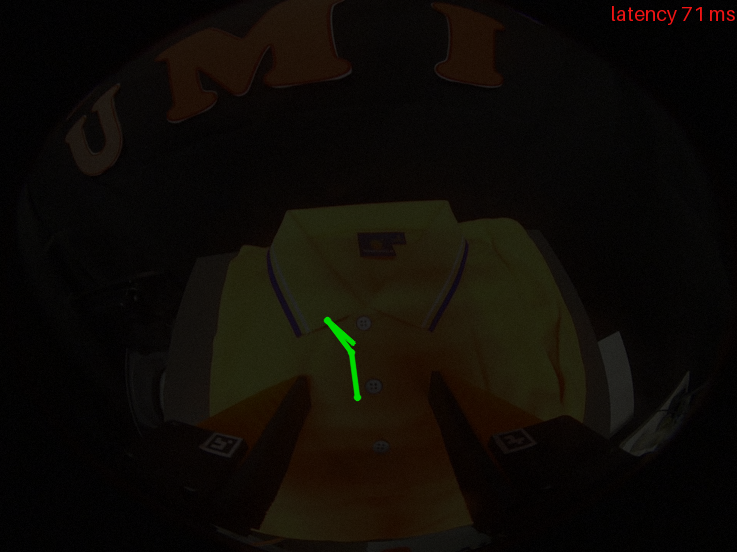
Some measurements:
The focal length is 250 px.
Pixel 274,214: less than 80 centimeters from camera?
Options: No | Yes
Yes
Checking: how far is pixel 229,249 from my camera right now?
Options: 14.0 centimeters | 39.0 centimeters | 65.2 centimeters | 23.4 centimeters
65.2 centimeters
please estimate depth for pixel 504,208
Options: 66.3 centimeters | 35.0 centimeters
66.3 centimeters
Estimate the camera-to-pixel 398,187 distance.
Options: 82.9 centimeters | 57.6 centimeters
57.6 centimeters
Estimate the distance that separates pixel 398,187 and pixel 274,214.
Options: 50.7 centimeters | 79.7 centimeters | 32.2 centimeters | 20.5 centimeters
32.2 centimeters
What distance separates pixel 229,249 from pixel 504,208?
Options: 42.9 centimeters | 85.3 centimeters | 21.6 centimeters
85.3 centimeters
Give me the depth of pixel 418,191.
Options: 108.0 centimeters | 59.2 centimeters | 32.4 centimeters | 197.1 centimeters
59.2 centimeters
